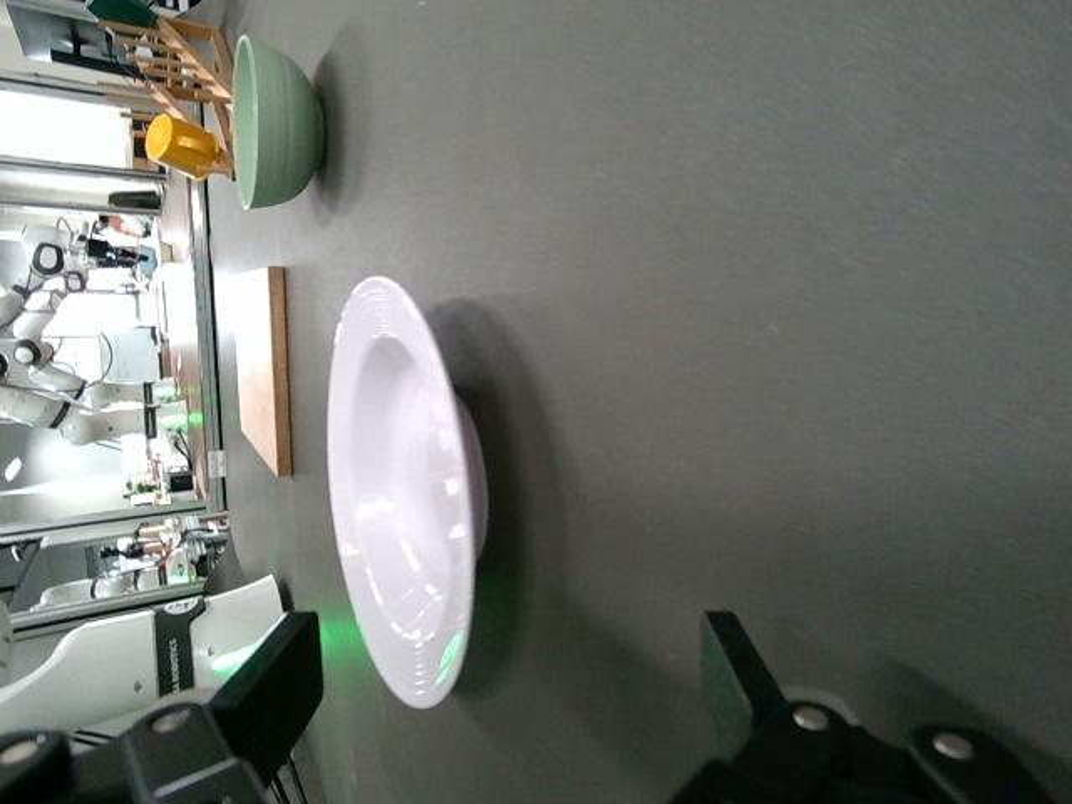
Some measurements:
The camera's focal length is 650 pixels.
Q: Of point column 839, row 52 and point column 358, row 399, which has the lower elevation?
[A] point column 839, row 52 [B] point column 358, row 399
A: [A] point column 839, row 52
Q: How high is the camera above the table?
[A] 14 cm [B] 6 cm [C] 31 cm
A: [A] 14 cm
